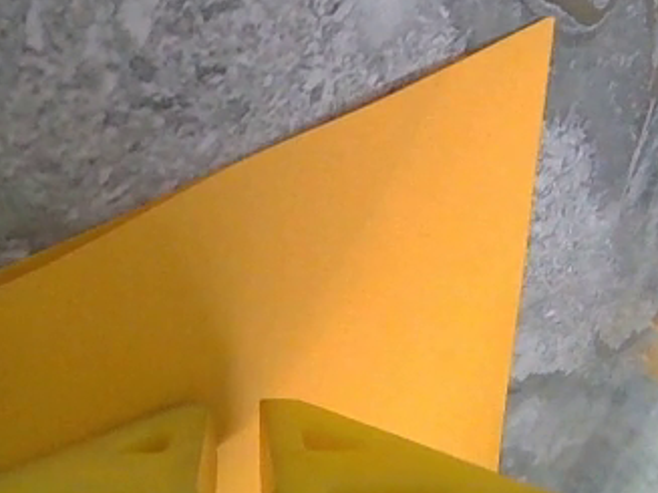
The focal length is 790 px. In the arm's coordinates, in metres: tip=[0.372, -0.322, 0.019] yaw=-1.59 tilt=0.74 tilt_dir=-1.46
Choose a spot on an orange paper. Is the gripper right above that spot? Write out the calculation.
Orange paper: at (337, 270)
Going straight down, the gripper lands at: (216, 432)
Gap right in the image ≈ 0.021 m
Gap up in the image ≈ 0.014 m
Image right, in the arm's axes = (cos(yaw), sin(yaw)) = (cos(-1.59), sin(-1.59)) = (-0.019, -1.000)
Image up, in the arm's axes = (-sin(yaw), cos(yaw)) = (1.000, -0.019)
Move = gap right × image right + gap up × image up = 0.021 × (-0.019, -1.000) + 0.014 × (1.000, -0.019) = (0.014, -0.021) m
Target = tip + move = (0.372, -0.322) + (0.014, -0.021) = (0.386, -0.343) m
Length of the move = √(0.014² + (-0.021)²) = 0.025 m
Lined up (within 0.02 m)? 0.025 ≥ 0.02, so no
